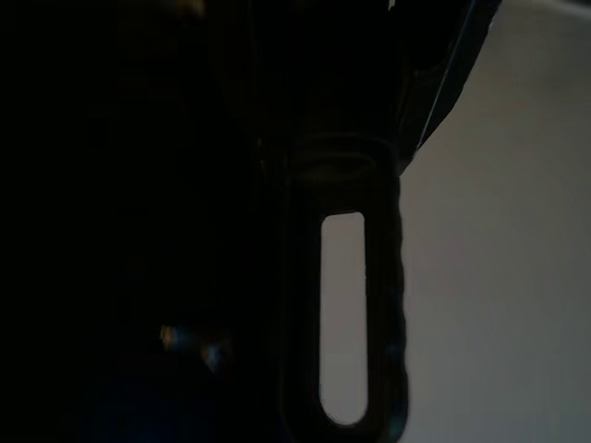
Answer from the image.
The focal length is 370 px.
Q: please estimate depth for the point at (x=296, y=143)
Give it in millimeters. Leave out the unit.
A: 68
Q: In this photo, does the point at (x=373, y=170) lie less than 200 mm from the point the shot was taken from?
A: Yep.
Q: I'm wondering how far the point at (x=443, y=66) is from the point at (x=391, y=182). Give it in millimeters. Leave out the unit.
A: 21
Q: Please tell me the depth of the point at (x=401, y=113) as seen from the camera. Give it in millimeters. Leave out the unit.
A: 66
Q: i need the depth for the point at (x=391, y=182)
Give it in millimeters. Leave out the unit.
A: 70
